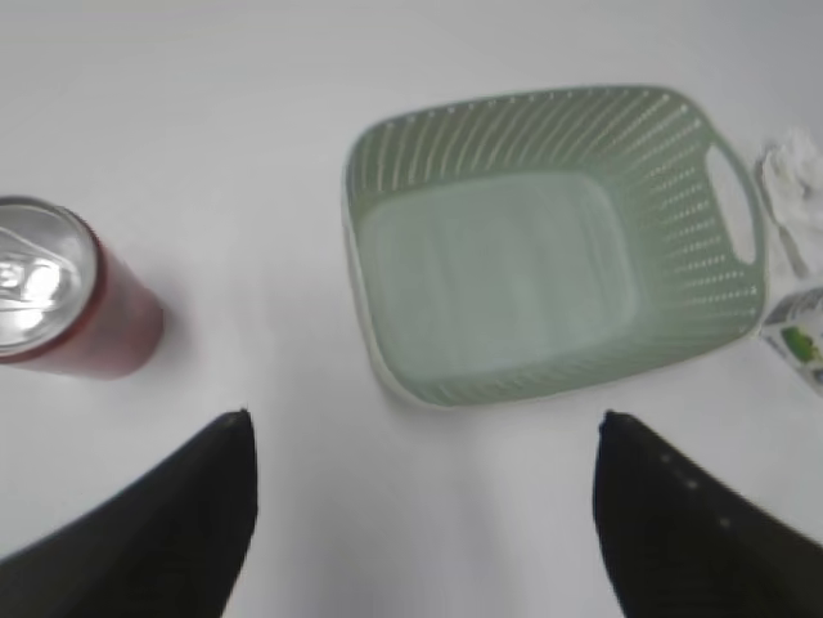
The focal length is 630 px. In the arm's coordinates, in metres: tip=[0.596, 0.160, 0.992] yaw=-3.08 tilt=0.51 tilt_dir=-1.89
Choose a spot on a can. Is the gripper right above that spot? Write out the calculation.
Can: pixel (79, 316)
Spot straight below the gripper: (332, 397)
Offset right in the picture ≈ -0.098 m
Offset up in the picture ≈ 0.034 m
Picture right, in the arm's axes = (cos(yaw), sin(yaw)) = (cos(-3.08), sin(-3.08)) = (-0.998, -0.062)
Picture up, in the arm's axes = (-sin(yaw), cos(yaw)) = (0.062, -0.998)
Move = offset right · picture right + offset up · picture up = -0.098 · (-0.998, -0.062) + 0.034 · (0.062, -0.998) = (0.100, -0.028) m
New position = tip + move = (0.596, 0.160) + (0.100, -0.028) = (0.696, 0.132) m
Distance to move = √(0.100² + (-0.028)²) = 0.104 m
Lined up (within 0.02 m)? 0.104 ≥ 0.02, so no
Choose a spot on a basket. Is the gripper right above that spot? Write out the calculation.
Basket: pixel (542, 247)
Spot straight below the gripper: (332, 397)
Offset right in the picture ≈ 0.121 m
Offset up in the picture ≈ 0.088 m
Picture right, in the arm's axes = (cos(yaw), sin(yaw)) = (cos(-3.08), sin(-3.08)) = (-0.998, -0.062)
Picture up, in the arm's axes = (-sin(yaw), cos(yaw)) = (0.062, -0.998)
Move = offset right · picture right + offset up · picture up = 0.121 · (-0.998, -0.062) + 0.088 · (0.062, -0.998) = (-0.115, -0.095) m
New position = tip + move = (0.596, 0.160) + (-0.115, -0.095) = (0.481, 0.065) m
Distance to move = √((-0.115)² + (-0.095)²) = 0.149 m
Lined up (within 0.02 m)? 0.149 ≥ 0.02, so no
